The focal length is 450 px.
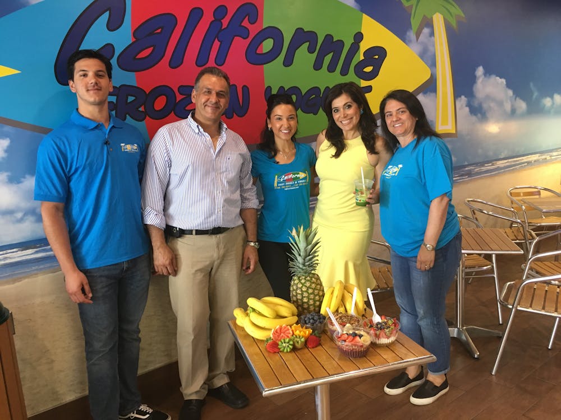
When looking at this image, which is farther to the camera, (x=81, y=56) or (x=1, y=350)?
(x=81, y=56)

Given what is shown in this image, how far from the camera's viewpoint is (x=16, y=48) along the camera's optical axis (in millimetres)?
2213

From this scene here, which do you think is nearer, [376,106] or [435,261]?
[435,261]

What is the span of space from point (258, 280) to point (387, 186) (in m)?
1.30

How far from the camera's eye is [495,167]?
217 inches

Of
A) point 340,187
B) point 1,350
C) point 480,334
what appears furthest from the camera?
point 480,334

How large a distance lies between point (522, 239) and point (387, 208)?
268cm

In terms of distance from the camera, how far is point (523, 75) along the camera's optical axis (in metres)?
5.62

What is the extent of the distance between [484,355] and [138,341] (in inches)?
95.7

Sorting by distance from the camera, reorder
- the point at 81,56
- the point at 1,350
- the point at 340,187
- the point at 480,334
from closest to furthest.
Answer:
1. the point at 1,350
2. the point at 81,56
3. the point at 340,187
4. the point at 480,334

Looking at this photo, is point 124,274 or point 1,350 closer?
point 1,350

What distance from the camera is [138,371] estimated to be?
2850mm

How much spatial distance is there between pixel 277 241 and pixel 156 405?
1284 millimetres

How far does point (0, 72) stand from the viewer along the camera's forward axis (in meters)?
2.19

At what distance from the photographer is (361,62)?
3773mm

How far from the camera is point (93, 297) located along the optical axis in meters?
2.24

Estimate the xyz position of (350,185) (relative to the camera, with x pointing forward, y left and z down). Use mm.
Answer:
(2652, -418, -148)

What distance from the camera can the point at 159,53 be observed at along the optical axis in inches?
105

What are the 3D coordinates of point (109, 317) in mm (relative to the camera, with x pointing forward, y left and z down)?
(2289, 876, 554)

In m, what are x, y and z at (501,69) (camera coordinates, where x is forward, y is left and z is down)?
(5.31, -2.63, -1.68)

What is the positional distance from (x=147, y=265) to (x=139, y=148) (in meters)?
0.64

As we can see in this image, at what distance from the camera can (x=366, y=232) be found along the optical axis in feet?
8.87

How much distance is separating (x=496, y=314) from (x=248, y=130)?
2763mm
